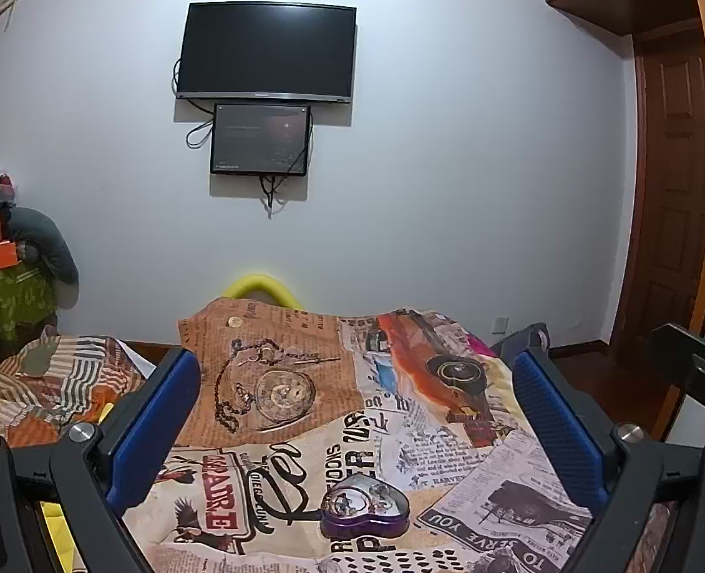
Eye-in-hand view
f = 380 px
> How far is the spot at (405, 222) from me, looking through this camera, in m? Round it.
Approximately 1.66 m.
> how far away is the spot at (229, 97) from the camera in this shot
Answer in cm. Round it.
I'd say 133 cm.
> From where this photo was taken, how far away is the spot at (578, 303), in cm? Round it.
Maybe 200 cm.
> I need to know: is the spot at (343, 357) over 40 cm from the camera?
Yep.
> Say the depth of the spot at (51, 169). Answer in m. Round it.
I'd say 1.29 m.
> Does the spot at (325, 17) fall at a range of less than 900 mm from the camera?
Nope.
